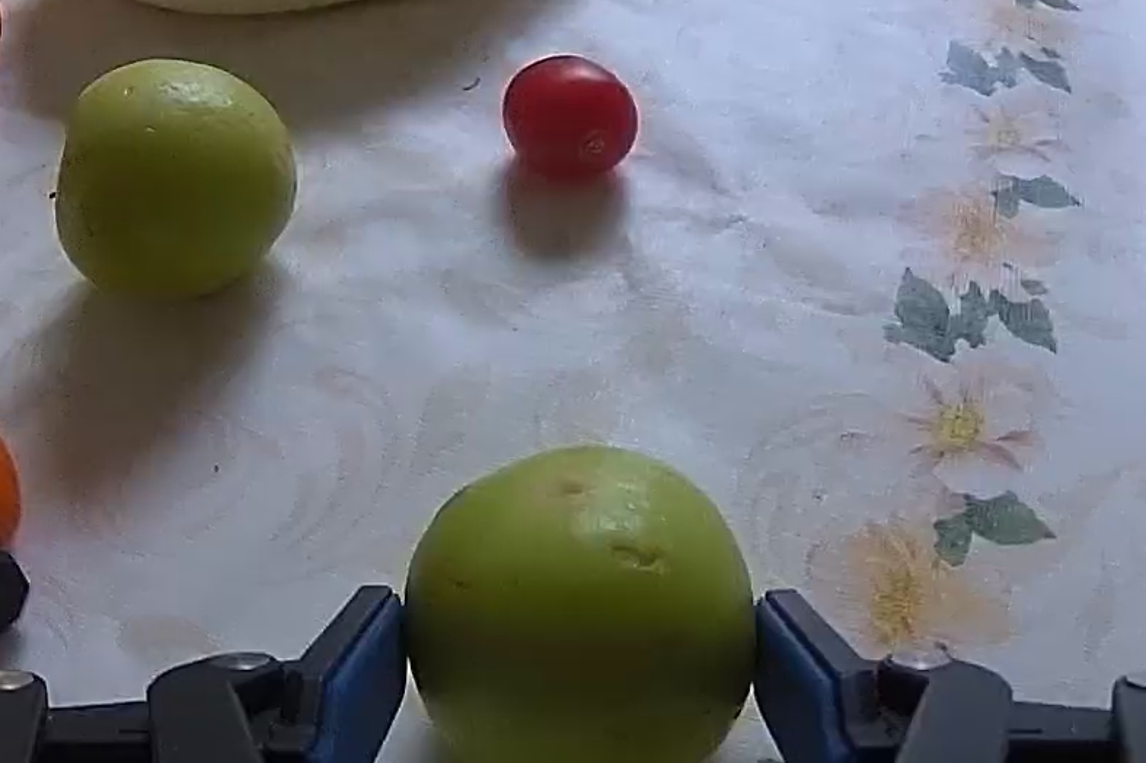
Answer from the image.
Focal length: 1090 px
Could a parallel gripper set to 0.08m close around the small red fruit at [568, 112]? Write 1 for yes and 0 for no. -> 1
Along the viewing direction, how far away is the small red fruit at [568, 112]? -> Approx. 0.242m.
